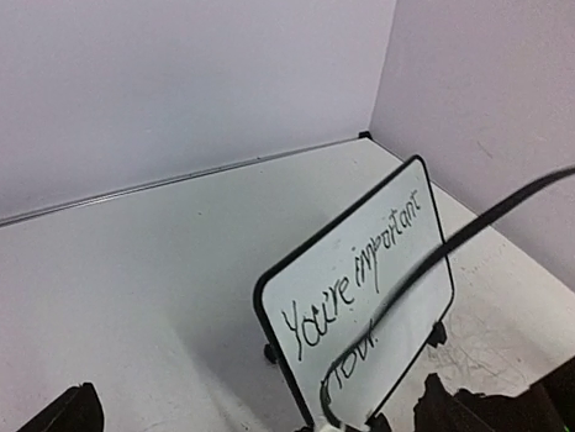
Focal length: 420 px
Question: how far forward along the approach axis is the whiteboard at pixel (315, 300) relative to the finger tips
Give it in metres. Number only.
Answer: 0.203

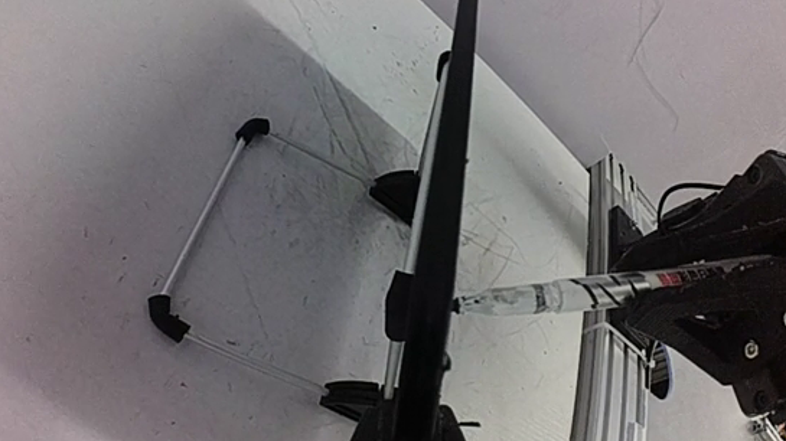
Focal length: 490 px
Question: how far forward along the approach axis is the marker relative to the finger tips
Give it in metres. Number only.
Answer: 0.043

